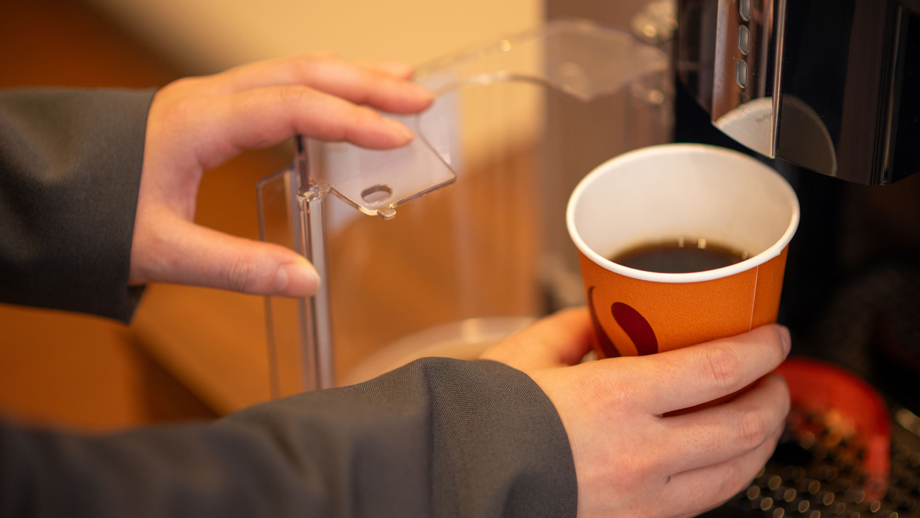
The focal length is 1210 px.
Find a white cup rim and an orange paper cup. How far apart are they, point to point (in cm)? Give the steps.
White cup rim: at (691, 275), depth ≈ 37.2 cm
Orange paper cup: at (676, 214), depth ≈ 43.5 cm
Offset in the image plane ≈ 2.2 cm
Depth offset = 43.5 - 37.2 = 6.3 cm
Distance = sqrt(offset in the image plane^2 + depth offset^2) = sqrt(2.2^2 + 6.3^2) = 6.7 cm
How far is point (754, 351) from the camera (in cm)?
38.9
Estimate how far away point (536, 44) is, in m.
0.503
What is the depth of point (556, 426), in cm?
37.9
